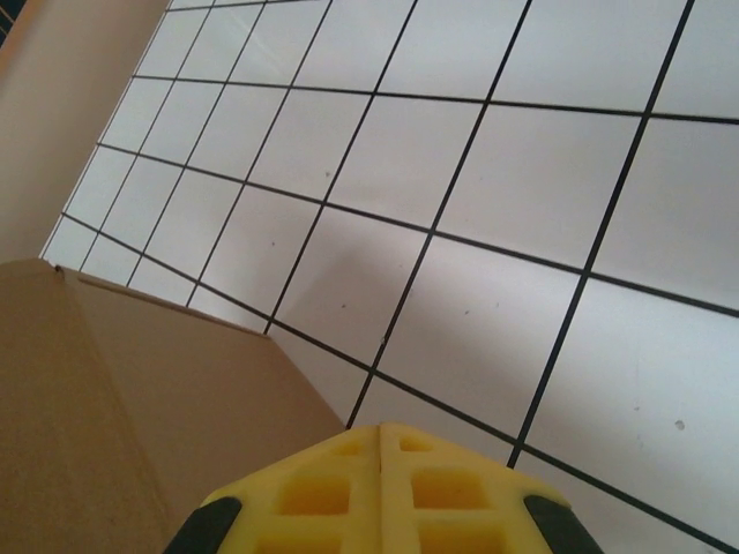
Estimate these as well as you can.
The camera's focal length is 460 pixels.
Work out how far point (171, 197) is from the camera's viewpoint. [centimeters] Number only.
46.7
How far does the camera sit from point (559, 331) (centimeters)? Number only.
24.9
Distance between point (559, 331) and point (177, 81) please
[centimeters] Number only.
50.9
